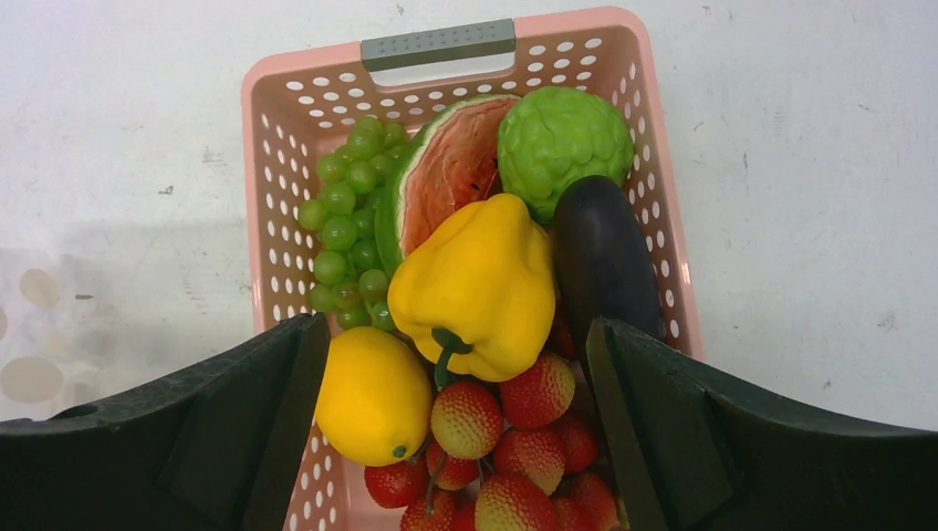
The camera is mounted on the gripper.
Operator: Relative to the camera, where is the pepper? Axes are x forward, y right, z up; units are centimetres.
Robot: (19.7, 0.2, -1.1)
